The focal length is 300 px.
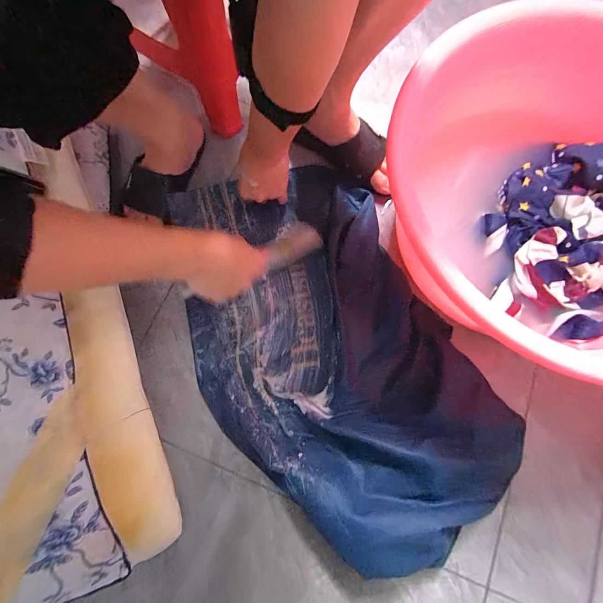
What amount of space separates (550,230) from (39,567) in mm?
712

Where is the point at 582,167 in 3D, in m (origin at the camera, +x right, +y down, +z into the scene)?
(0.422, -0.201, 0.445)

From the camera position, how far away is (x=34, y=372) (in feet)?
1.059

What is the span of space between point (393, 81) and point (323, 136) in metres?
0.246

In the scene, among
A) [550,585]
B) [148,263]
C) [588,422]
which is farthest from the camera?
[588,422]

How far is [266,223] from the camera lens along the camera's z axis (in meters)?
0.529

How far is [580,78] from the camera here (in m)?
0.448

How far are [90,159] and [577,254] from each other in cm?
75.7

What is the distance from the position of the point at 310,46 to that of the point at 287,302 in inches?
12.95

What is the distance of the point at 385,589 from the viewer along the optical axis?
406 mm

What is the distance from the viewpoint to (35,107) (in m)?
0.282

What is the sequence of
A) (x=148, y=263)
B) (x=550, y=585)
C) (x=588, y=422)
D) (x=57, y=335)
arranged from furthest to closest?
(x=588, y=422)
(x=550, y=585)
(x=57, y=335)
(x=148, y=263)

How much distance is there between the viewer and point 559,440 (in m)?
0.456

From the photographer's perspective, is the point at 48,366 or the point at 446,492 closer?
the point at 48,366

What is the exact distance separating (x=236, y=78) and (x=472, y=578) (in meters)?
0.835

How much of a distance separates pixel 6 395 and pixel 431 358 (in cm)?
52.0

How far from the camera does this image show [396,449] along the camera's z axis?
0.412 meters

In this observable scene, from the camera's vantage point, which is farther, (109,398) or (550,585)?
(550,585)

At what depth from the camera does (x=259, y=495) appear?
1.411ft

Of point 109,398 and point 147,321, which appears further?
point 147,321

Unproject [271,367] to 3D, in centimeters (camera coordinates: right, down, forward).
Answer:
(-4.7, 10.3, 46.6)

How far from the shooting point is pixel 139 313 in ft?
1.573

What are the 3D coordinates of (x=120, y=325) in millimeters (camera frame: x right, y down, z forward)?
(-251, 33, 413)
